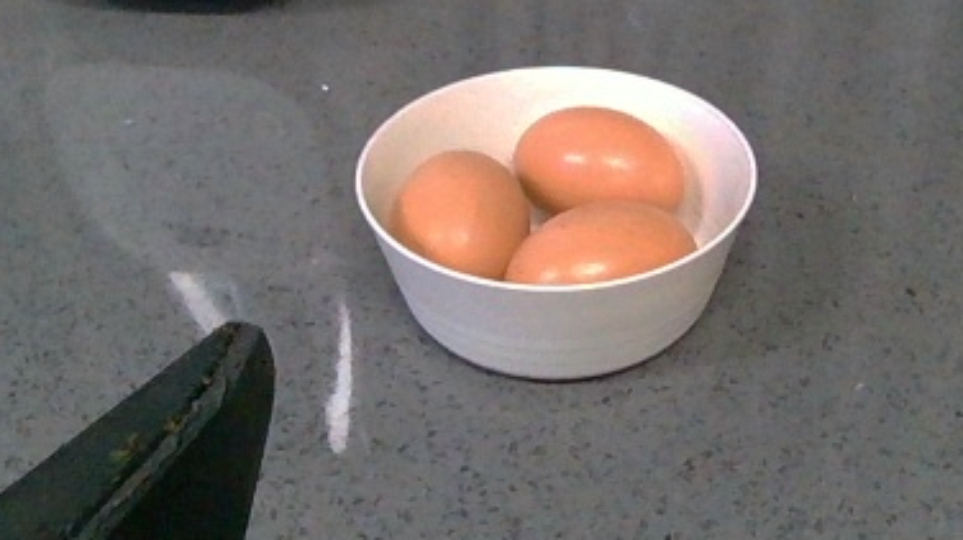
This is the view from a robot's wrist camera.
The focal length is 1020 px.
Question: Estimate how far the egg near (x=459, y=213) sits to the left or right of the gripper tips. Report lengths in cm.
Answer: 4 centimeters to the left

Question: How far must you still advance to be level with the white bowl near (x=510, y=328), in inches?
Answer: 5 inches

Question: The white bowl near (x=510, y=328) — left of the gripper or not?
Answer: yes

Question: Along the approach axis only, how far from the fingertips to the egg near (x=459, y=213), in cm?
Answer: 16 centimeters

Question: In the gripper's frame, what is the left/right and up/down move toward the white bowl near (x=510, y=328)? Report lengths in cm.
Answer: 3 centimeters to the left, 11 centimeters down

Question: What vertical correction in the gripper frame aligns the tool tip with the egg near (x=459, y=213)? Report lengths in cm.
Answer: 10 centimeters down

